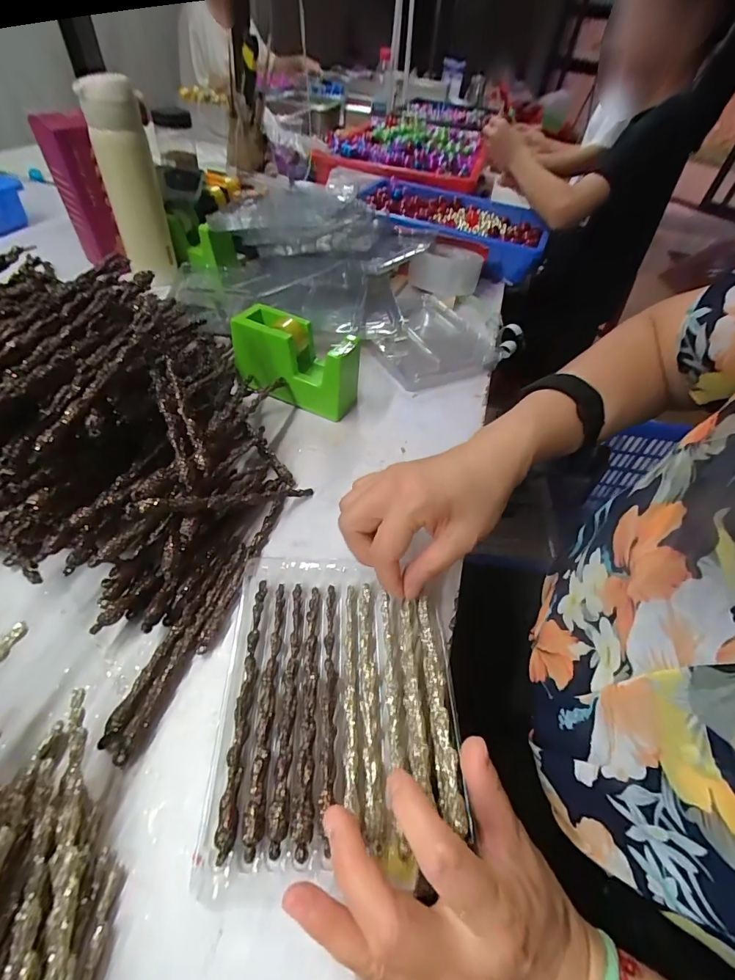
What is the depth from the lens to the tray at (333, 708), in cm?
26.5
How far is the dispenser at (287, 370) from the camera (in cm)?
45.5
